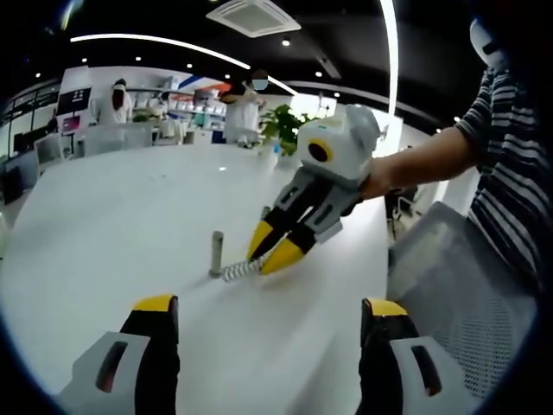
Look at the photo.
Operator: Estimate depth: the point at column 210, row 170. Report lengths in cm. Round it.
Robot: approx. 60 cm
Operator: Can you tell me which is farther away, the point at column 335, row 188 or the point at column 391, row 120?
Robot: the point at column 391, row 120
Operator: What depth does the camera see the point at column 167, row 287 at in cm? Round it.
Robot: approx. 17 cm
Operator: Straight-line distance, the point at column 167, row 287 to the point at column 210, row 170 in cm? Round it.
Robot: approx. 50 cm
Operator: What distance separates the point at column 197, row 76 from the camera in cm? Round it.
Robot: approx. 368 cm
Operator: Estimate the distance from the camera to the point at column 251, row 225. Report lengths in cm. Round it.
Robot: approx. 33 cm
